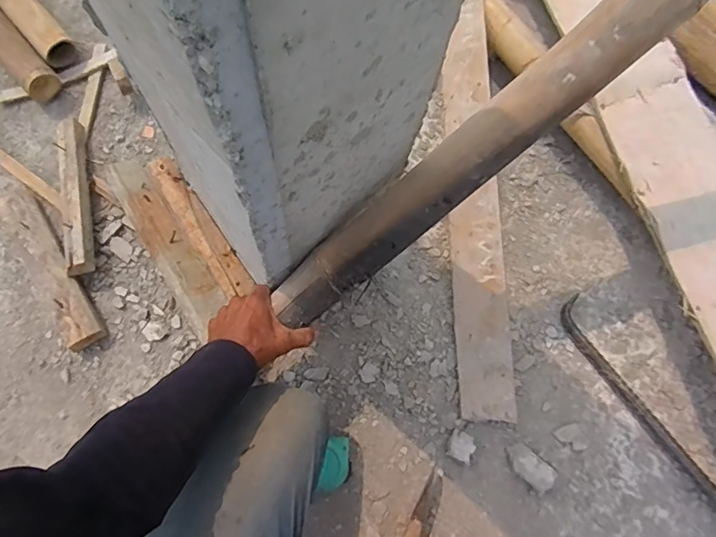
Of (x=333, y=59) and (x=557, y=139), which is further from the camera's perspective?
(x=557, y=139)

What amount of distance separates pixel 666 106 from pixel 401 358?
0.577m

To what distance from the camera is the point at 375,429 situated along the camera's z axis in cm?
79.0

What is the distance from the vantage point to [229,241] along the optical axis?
79.1 cm

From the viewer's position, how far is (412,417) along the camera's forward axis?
0.795 metres

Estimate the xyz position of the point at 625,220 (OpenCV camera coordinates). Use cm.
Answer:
(46.2, -8.4, 91.9)

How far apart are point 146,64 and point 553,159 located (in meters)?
0.713

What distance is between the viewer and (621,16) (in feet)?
1.551

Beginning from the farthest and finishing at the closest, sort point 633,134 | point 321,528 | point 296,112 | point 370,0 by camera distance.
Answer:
point 633,134, point 321,528, point 296,112, point 370,0

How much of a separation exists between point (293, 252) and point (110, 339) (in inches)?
16.54

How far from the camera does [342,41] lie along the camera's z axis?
0.312 metres

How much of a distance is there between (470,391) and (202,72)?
2.165 feet

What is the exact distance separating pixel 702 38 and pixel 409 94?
0.783 m

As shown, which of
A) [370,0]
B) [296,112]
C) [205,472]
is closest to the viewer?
[370,0]

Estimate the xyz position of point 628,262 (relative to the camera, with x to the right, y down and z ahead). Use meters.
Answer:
(0.457, -0.010, 0.898)

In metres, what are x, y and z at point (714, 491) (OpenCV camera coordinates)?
(0.508, 0.319, 0.766)

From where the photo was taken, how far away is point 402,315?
83.9cm

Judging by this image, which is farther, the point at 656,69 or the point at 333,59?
the point at 656,69

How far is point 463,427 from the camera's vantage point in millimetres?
789

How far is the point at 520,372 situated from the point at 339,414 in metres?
0.295

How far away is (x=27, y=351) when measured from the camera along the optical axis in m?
0.791

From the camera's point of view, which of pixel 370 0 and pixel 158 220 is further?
pixel 158 220

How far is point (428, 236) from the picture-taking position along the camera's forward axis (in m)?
0.885
